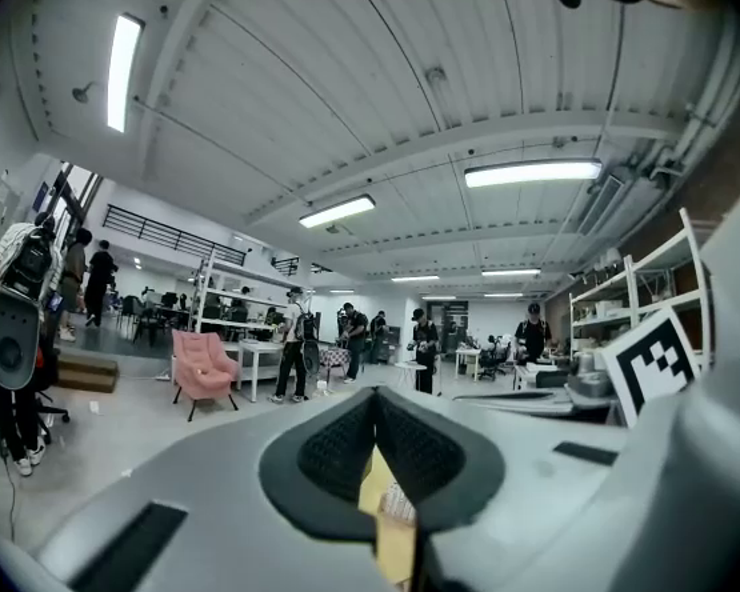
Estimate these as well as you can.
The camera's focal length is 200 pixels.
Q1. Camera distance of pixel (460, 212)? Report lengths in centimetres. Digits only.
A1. 260.4

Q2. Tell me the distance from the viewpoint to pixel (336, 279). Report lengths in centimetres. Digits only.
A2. 576.8

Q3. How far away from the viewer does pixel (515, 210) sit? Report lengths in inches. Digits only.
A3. 90.3

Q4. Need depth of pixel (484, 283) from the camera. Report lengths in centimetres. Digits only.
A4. 480.9

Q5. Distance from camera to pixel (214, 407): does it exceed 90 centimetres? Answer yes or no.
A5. Yes

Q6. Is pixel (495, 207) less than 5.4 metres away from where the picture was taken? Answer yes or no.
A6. Yes

